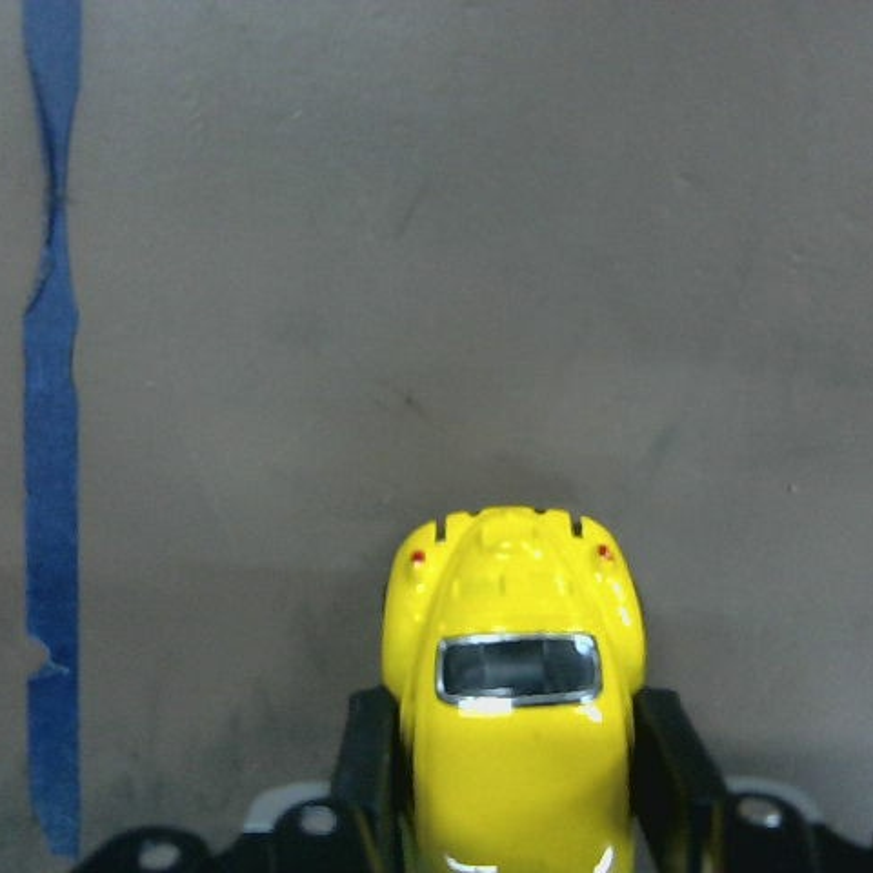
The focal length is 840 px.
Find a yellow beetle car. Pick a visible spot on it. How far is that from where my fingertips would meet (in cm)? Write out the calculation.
Where the fingertips would meet: at (515, 747), depth ≈ 16.0 cm
Yellow beetle car: at (513, 635), depth ≈ 13.8 cm
Ahead = object depth - fingertip depth = 13.8 - 16.0 = -2.2 cm
Right of the fingertips ≈ -0.2 cm
Down from the fingertips ≈ -2.6 cm
Straight-line distance = √(ahead² + right² + down²) = √((-2.2)² + (-0.2)² + (-2.6)²) = 3.4 cm
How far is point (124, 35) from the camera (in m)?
0.15
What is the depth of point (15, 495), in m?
0.16
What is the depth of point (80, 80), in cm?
14.9
